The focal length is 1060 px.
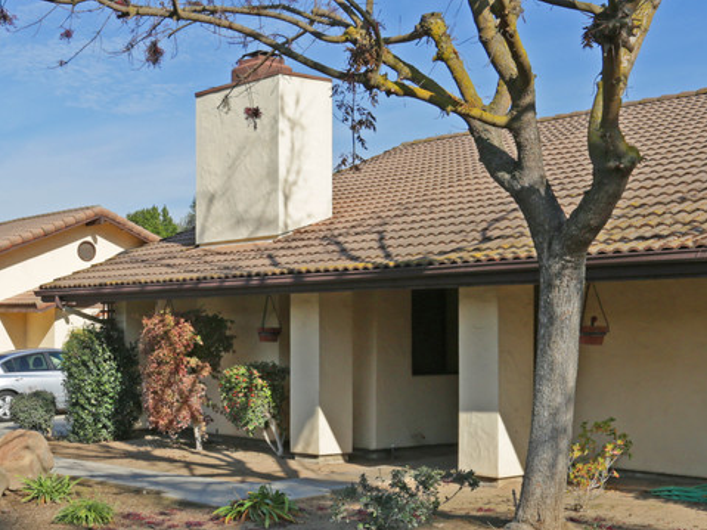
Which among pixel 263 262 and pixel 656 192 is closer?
pixel 656 192

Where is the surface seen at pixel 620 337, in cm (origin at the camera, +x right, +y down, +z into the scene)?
(321, 89, 1320)

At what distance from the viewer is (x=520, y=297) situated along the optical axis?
13.4 meters

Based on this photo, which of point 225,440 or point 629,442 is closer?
point 629,442

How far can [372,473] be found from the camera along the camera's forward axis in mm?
13560

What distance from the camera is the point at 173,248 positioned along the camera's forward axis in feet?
63.3

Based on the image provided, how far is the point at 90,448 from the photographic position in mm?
16935

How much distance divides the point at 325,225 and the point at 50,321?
15.0 meters

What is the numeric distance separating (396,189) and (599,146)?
9.45 m

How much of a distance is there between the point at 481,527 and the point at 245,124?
943cm

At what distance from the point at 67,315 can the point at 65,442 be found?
3.26 m

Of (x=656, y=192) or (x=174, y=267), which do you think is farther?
(x=174, y=267)

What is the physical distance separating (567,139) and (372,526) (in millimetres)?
9789

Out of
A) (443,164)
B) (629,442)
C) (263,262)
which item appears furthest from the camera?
(443,164)

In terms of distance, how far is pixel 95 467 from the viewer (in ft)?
47.2

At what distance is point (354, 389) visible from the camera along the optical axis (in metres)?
15.6

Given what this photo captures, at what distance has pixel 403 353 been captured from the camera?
622 inches

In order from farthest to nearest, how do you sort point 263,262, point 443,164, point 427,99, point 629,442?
point 443,164 > point 263,262 > point 629,442 > point 427,99

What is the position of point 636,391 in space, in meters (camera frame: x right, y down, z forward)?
(3.39, 1.55, 13.10)

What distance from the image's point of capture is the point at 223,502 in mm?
11411

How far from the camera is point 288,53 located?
9361mm

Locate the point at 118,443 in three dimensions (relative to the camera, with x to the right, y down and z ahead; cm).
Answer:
(-398, 303, 1754)

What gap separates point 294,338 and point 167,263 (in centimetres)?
371
